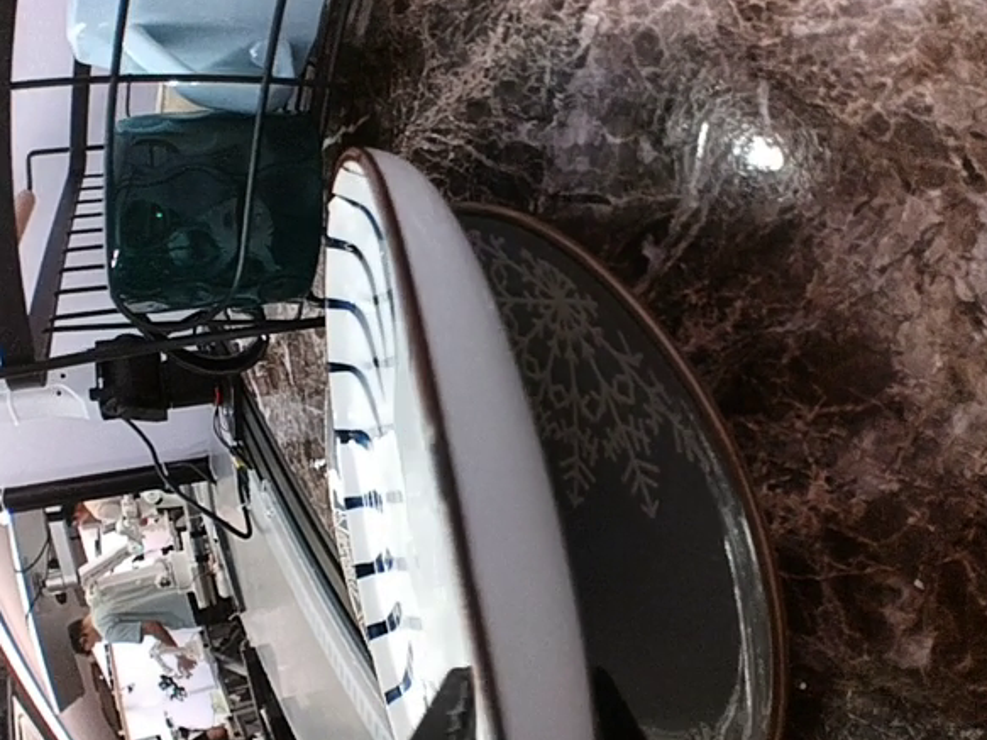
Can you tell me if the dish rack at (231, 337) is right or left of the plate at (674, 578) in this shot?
Left.
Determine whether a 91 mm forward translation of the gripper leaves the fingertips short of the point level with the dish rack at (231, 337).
Yep.
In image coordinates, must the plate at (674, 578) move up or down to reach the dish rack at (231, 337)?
Up.
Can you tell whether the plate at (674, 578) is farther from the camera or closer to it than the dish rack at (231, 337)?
Closer.
